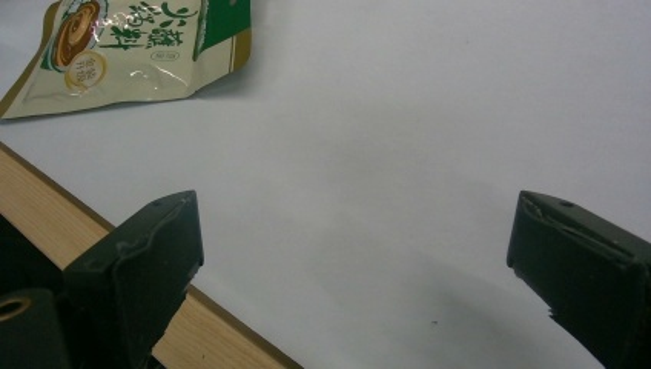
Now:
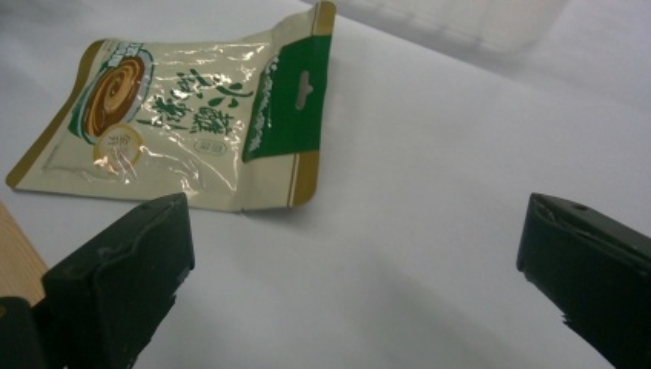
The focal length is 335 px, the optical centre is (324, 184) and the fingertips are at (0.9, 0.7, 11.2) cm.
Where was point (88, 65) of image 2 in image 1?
[51, 19]
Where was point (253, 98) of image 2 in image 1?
[197, 15]
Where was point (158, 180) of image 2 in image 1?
[124, 88]
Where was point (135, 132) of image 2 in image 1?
[99, 55]
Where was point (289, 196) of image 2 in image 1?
[230, 64]
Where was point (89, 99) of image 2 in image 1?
[55, 40]
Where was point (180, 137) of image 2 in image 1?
[138, 52]
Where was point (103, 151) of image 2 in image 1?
[73, 75]
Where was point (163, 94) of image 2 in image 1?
[119, 24]
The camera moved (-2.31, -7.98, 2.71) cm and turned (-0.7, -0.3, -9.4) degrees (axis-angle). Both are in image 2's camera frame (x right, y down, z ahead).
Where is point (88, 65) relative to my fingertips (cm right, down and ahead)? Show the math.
Match in image 1: (51, 19)
Lens distortion: small
Corrected for the turn = (51, 19) rotated by (0.7, 0.3, 9.4) degrees = (83, -28)
Disparity in y = -28 - 65 = -93 px
Pixels from centre = -28 - 184 = -212 px
Depth = (focal length * move down - pixels from centre * move ahead) / disparity = (335 * (-7.98) - (-212) * 2.71) / (-93) = (-2673.3 - (-574.52)) / (-93) = -2098.78 / (-93) = 22.6 cm
Right of the camera: about -16.2 cm
Down from the camera: about -8.1 cm
Offset = (right, down, depth) - fingertips = (-16.2, -8.1, 22.6) - (0.9, 0.7, 11.2) = (-17.1, -8.8, 11.4) cm
Would closing now pinch that exact spot? no
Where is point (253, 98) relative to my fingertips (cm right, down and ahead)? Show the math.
Match in image 1: (197, 15)
Lens distortion: small
Corrected for the turn = (197, 15) rotated by (0.7, 0.3, 9.4) degrees = (228, -8)
Disparity in y = -8 - 98 = -106 px
Pixels from centre = -8 - 184 = -192 px
Depth = (focal length * move down - pixels from centre * move ahead) / disparity = (335 * (-7.98) - (-192) * 2.71) / (-106) = (-2673.3 - (-520.32)) / (-106) = -2152.98 / (-106) = 20.3 cm
Right of the camera = (x - centre x) * depth / focal length = (253 - 324) * 20.3 / 335 = -4.3 cm
Down from the camera = (y - centre y) * depth / focal length = (98 - 184) * 20.3 / 335 = -5.2 cm
Offset = (right, down, depth) - fingertips = (-4.3, -5.2, 20.3) - (0.9, 0.7, 11.2) = (-5.2, -5.9, 9.1) cm
Would closing now pinch that exact spot? no
